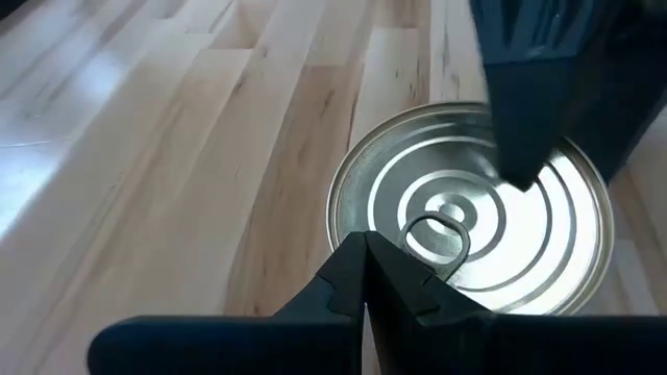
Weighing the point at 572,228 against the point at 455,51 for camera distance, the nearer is the point at 572,228.
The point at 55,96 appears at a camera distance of 206 millimeters.
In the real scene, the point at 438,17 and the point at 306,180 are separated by 139 millimeters, point to point.
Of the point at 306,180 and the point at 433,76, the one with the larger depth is the point at 433,76.
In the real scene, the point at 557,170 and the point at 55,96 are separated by 273 millimeters, point to point.
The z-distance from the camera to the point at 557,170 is 127 millimeters.
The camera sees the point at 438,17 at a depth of 208 millimeters.
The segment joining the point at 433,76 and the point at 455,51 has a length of 25 millimeters.
